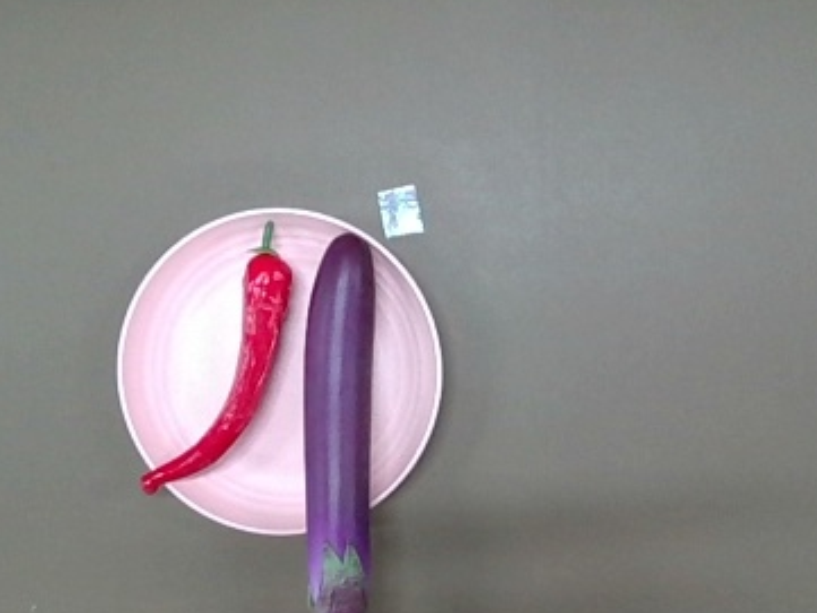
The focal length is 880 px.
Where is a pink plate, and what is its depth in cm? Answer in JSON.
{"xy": [184, 317], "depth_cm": 54.9}
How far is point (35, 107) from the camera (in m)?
0.552
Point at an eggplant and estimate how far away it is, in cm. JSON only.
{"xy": [345, 288], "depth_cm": 50.9}
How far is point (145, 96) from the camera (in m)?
0.549
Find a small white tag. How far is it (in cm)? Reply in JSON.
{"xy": [399, 204], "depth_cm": 54.8}
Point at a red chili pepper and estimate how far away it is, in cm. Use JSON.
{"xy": [268, 277], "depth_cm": 52.2}
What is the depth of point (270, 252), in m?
0.533
